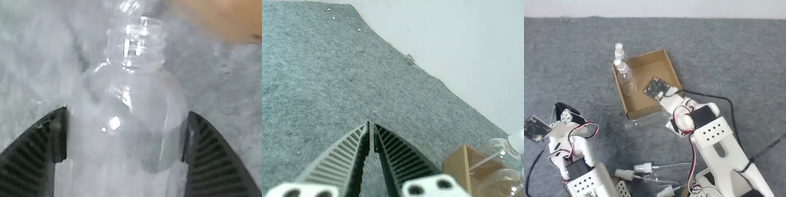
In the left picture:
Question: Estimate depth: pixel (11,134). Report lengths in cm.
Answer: ~20.9cm

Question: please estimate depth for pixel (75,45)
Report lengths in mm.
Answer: ~202mm

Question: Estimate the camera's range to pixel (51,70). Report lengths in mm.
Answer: ~204mm

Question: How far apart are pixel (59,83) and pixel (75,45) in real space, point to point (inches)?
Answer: ~1.0in

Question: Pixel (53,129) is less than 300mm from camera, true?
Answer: Yes

